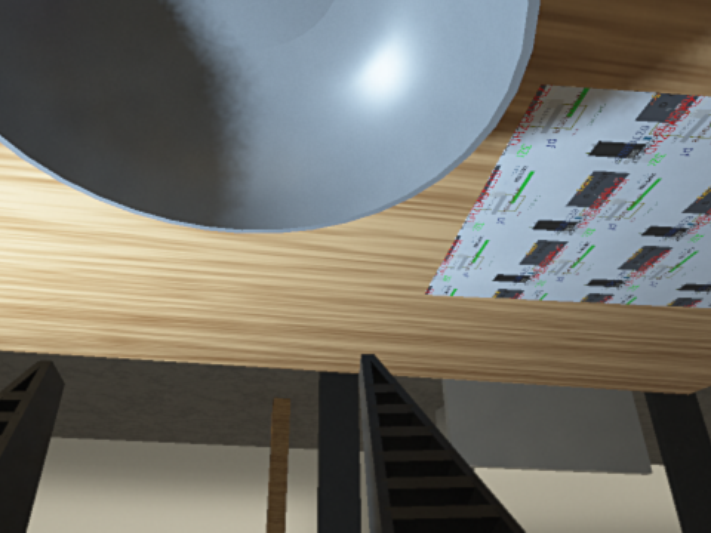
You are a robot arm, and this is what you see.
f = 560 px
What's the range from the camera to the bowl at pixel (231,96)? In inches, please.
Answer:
Maybe 9.3 in.
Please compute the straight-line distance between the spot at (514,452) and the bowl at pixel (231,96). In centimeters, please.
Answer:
Around 240.1 cm, point to point.
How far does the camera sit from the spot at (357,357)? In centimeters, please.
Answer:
Estimated at 55.6 cm.
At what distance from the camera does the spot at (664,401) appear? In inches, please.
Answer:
It's 72.6 in away.
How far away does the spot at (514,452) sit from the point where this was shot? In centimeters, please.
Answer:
Depth: 237.2 cm.
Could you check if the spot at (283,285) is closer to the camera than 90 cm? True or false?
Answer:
True
